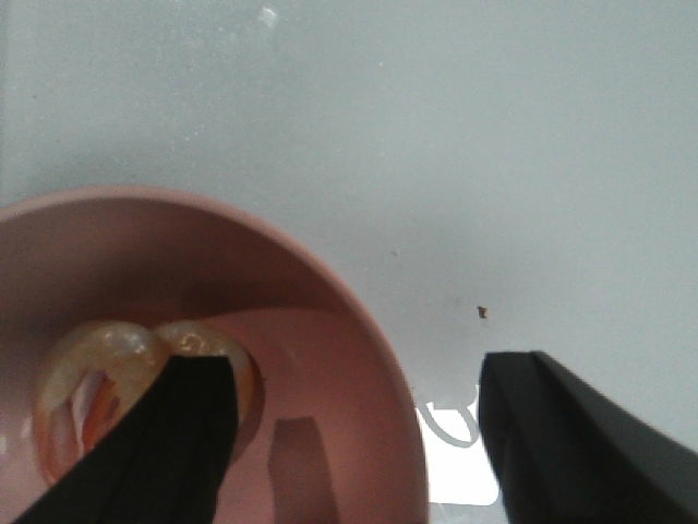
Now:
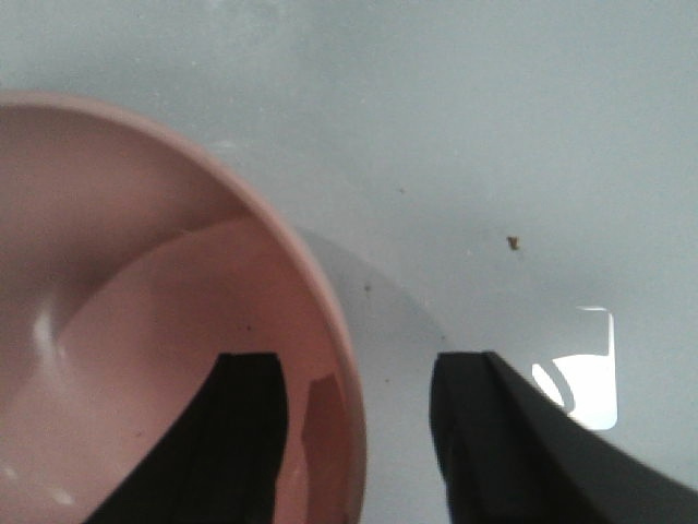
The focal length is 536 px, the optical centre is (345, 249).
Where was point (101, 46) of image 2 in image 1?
[136, 75]
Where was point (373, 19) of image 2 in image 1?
[386, 101]
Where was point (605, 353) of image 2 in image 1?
hidden
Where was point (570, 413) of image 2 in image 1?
hidden
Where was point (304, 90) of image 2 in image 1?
[318, 148]
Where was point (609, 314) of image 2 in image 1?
hidden
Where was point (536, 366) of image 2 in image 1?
hidden
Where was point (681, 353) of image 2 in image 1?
hidden
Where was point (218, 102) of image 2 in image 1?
[238, 144]
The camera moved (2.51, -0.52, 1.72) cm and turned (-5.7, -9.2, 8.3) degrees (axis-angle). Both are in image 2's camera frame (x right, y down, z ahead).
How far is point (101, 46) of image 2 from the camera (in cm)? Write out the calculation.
In image 1: (136, 75)
Lens distortion: small
Without the rotation = (136, 75) rotated by (5.7, 9.2, -8.3) degrees = (199, 51)
Parallax in x = 199 - 101 = 98 px
Pixels from centre = 199 - 345 = -146 px
Depth = (focal length × move right - pixels from centre × move ahead) / parallax = (536 × 2.51 - (-146) × 1.72) / 98 = (1345.36 - (-251.12)) / 98 = 1596.48 / 98 = 16.3 cm
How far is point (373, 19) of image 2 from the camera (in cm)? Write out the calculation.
In image 1: (386, 101)
Lens distortion: small
Without the rotation = (386, 101) rotated by (5.7, 9.2, -8.3) degrees = (450, 27)
Parallax in x = 450 - 373 = 77 px
Pixels from centre = 450 - 345 = 105 px
Depth = (focal length × move right - pixels from centre × move ahead) / parallax = (536 × 2.51 - 105 × 1.72) / 77 = (1345.36 - 180.6) / 77 = 1164.76 / 77 = 15.1 cm
